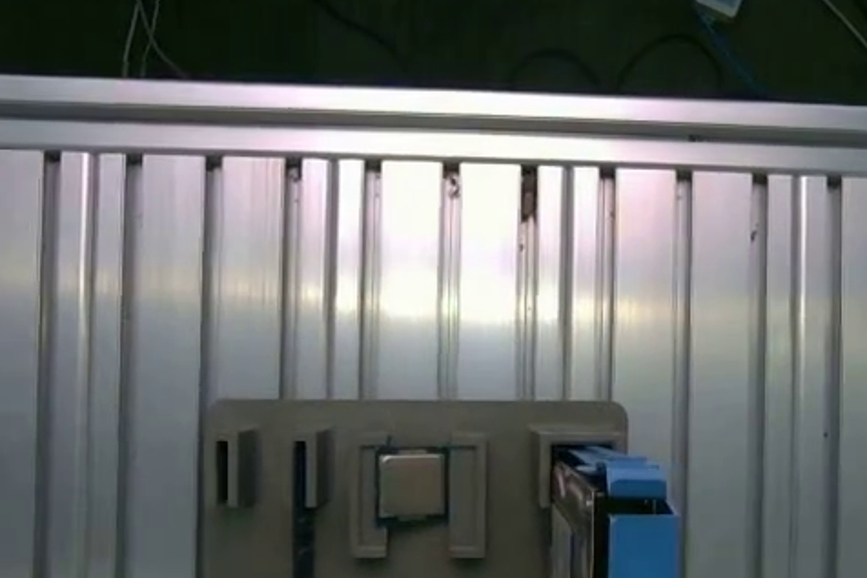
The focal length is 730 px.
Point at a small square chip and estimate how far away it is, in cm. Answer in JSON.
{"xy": [412, 487], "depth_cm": 34.8}
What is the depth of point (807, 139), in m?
0.380
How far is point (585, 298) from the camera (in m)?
0.371
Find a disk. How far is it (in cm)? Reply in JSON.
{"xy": [611, 538], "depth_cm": 20.8}
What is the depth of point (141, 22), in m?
1.186
